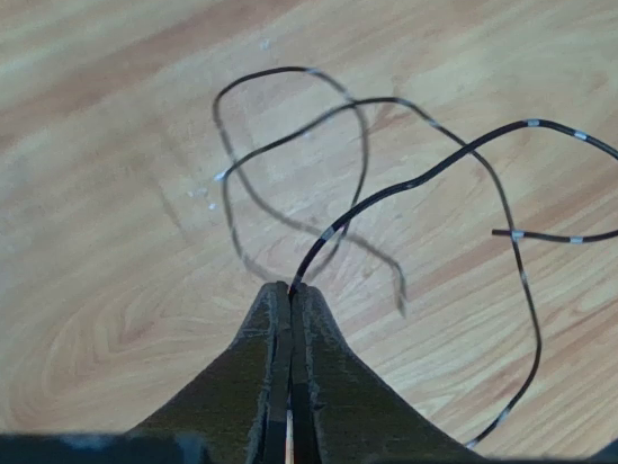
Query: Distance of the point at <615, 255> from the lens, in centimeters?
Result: The depth is 36.0 centimeters.
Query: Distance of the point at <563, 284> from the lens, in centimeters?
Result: The depth is 35.2 centimeters.
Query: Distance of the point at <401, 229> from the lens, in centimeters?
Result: The depth is 32.0 centimeters.
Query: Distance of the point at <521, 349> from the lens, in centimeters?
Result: The depth is 34.9 centimeters.
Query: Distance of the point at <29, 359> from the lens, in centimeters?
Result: The depth is 27.5 centimeters.
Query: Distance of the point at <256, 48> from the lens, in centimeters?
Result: The depth is 28.9 centimeters.
